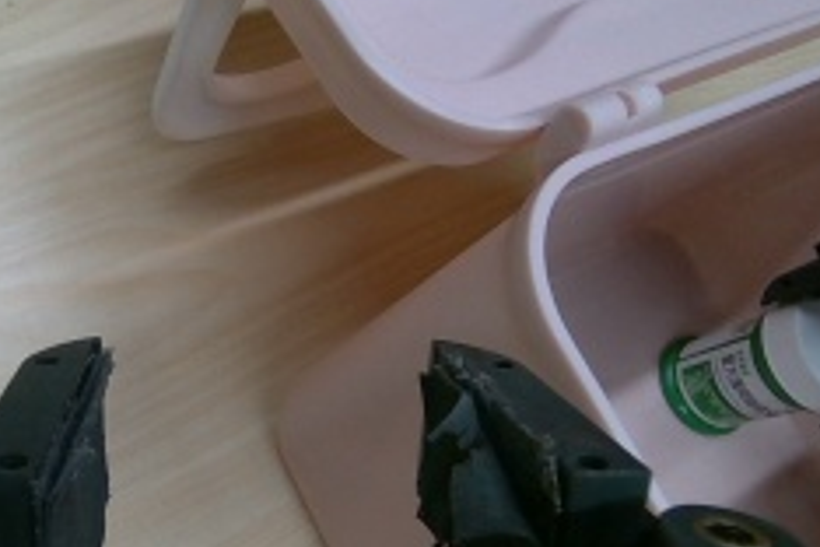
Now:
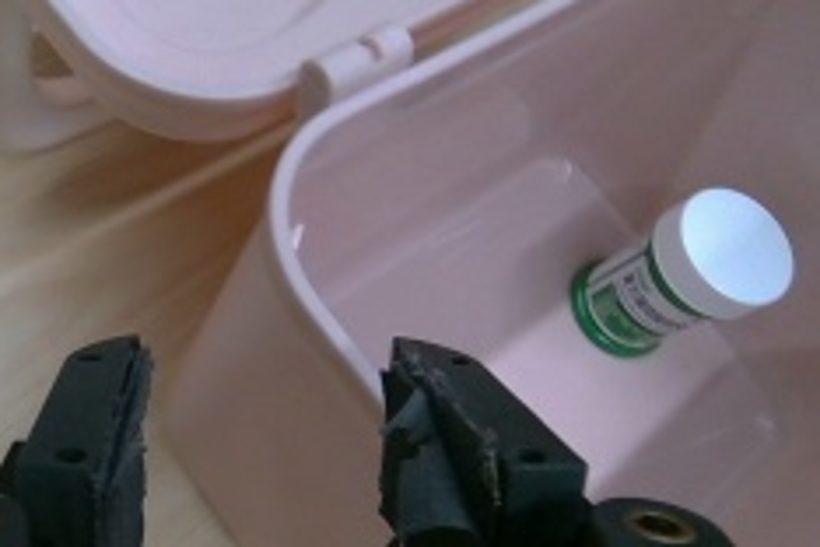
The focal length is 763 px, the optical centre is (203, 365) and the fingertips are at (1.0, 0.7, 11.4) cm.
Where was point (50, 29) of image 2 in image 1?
[305, 30]
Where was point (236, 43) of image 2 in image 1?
[457, 75]
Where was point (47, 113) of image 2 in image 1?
[208, 108]
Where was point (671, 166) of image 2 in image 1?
[771, 266]
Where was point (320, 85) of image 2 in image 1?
[578, 131]
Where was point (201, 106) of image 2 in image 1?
[447, 130]
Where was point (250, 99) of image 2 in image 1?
[491, 133]
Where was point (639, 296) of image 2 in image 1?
[736, 377]
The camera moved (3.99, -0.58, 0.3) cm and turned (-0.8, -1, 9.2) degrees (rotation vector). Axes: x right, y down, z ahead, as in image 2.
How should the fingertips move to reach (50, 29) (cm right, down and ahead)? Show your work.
Same point in image 1: (305, 30)
Lens distortion: small
Corrected for the turn = (305, 30) rotated by (0.8, 1, -9.2) degrees = (263, 3)
Disparity in x = 263 - 50 = 213 px
Pixels from centre = 263 - 203 = 60 px
Depth = (focal length * move right - pixels from centre * move ahead) / disparity = (763 * 3.99 - 60 * 0.3) / 213 = (3044.37 - 18) / 213 = 3026.37 / 213 = 14.2 cm
Right of the camera = (x - centre x) * depth / focal length = (50 - 203) * 14.2 / 763 = -2.8 cm
Down from the camera = (y - centre y) * depth / focal length = (29 - 365) * 14.2 / 763 = -6.3 cm
From the fingertips = (right, down, depth) - fingertips = (-2.8, -6.3, 14.2) - (1.0, 0.7, 11.4) = (-3.8, -7.0, 2.8) cm
If I closed now, would that point be between the fingertips? no
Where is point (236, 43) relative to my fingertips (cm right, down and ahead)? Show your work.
Same point in image 1: (457, 75)
Lens distortion: small
Corrected for the turn = (457, 75) rotated by (0.8, 1, -9.2) degrees = (422, 23)
Disparity in x = 422 - 236 = 186 px
Pixels from centre = 422 - 203 = 219 px
Depth = (focal length * move right - pixels from centre * move ahead) / disparity = (763 * 3.99 - 219 * 0.3) / 186 = (3044.37 - 65.7) / 186 = 2978.67 / 186 = 16.0 cm
Right of the camera = (x - centre x) * depth / focal length = (236 - 203) * 16.0 / 763 = 0.7 cm
Down from the camera = (y - centre y) * depth / focal length = (43 - 365) * 16.0 / 763 = -6.8 cm
From the fingertips = (right, down, depth) - fingertips = (0.7, -6.8, 16.0) - (1.0, 0.7, 11.4) = (-0.3, -7.5, 4.6) cm
If I closed now, would that point be between the fingertips? no
